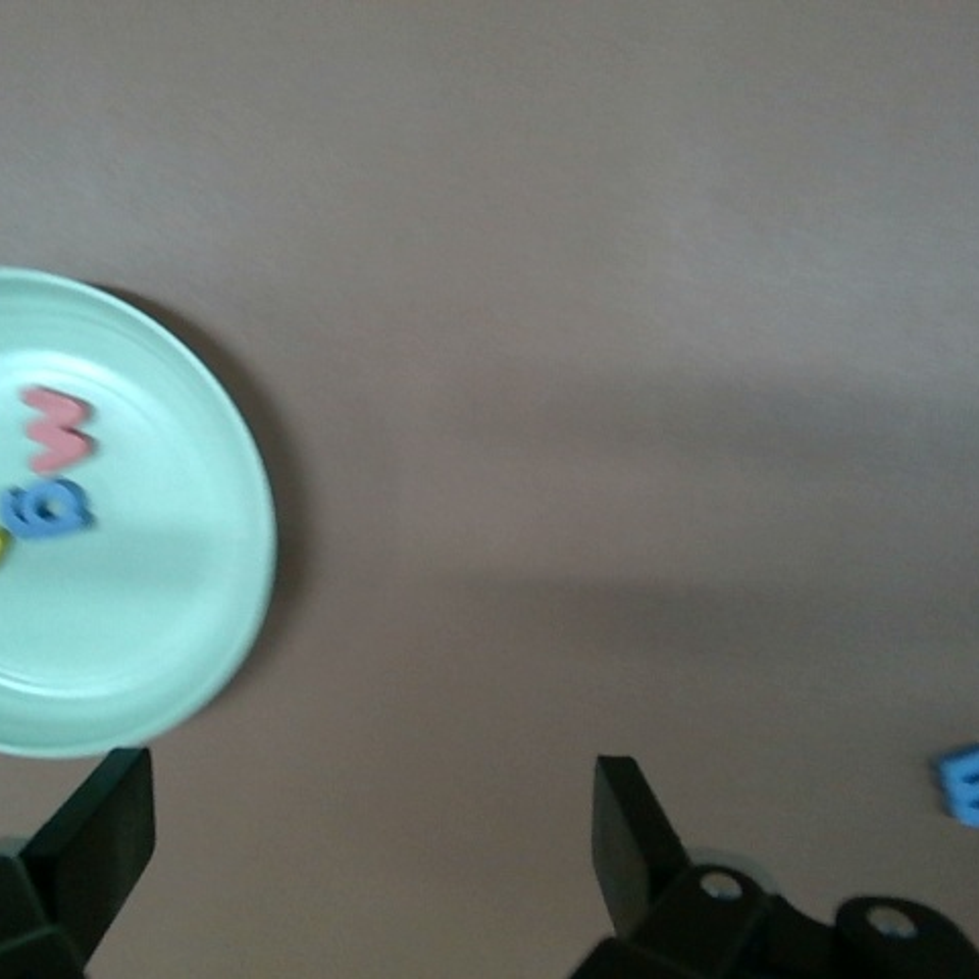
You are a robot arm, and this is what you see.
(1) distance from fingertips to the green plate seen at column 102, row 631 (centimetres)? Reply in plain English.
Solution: Measured from the fingertips, the green plate is 22.1 cm away.
